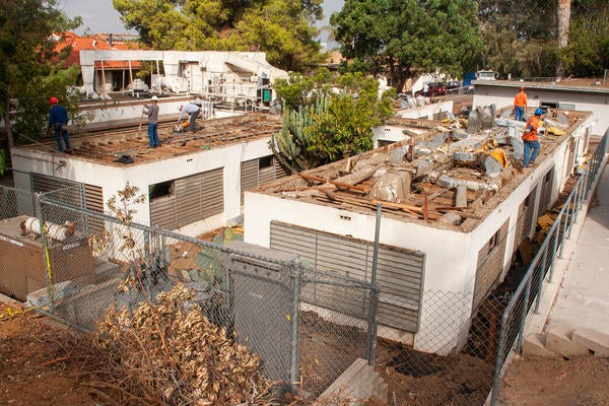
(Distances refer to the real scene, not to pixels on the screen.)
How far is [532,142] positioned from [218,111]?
48.6 feet

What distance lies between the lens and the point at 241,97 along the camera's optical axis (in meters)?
27.1

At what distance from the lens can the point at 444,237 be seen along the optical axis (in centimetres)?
934

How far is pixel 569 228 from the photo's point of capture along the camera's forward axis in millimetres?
12242

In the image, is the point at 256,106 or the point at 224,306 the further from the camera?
the point at 256,106

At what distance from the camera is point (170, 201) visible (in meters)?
14.7

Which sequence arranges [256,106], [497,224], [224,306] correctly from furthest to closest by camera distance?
[256,106]
[497,224]
[224,306]

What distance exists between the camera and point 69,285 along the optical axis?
8750 mm

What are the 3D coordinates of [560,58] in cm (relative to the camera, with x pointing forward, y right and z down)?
(4209, 1927, -1087)

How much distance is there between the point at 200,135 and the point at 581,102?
2206 cm

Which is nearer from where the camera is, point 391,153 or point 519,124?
point 391,153

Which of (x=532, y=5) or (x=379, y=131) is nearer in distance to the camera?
(x=379, y=131)

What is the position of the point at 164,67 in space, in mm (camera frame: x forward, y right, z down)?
(29969, -7470, -7253)

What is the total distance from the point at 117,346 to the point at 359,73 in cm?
1753

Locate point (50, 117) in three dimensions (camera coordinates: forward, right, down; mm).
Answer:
(14852, -6744, -2275)

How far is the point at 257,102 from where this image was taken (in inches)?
1084

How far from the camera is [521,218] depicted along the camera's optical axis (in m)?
13.6

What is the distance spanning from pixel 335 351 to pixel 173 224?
7729mm

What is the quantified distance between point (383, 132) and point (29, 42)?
38.9 ft

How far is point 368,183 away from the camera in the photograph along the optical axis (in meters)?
12.3

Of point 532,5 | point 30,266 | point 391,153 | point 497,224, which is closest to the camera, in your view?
point 30,266

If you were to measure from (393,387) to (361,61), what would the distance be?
33541mm

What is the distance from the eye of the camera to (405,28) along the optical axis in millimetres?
37469
